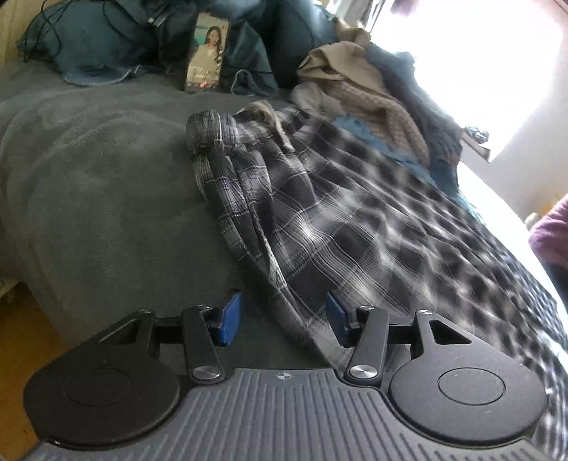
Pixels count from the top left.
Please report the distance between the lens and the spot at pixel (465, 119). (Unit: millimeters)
2082 millimeters
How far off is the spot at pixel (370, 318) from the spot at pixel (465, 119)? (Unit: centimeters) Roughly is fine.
294 centimeters
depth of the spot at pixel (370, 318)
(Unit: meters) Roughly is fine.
0.09 meters
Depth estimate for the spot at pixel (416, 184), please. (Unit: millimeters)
433 millimeters
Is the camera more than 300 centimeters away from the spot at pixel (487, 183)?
No
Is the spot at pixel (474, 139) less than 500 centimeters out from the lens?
Yes
